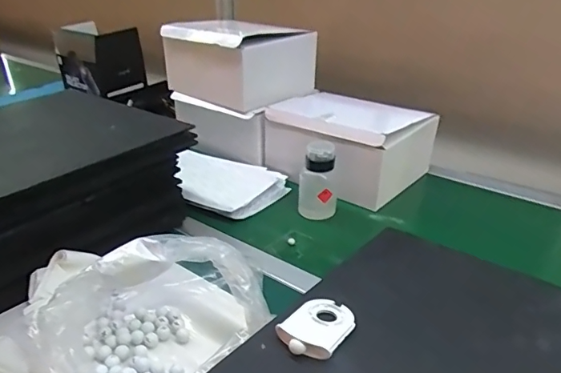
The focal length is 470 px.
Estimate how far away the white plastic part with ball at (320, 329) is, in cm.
47.6
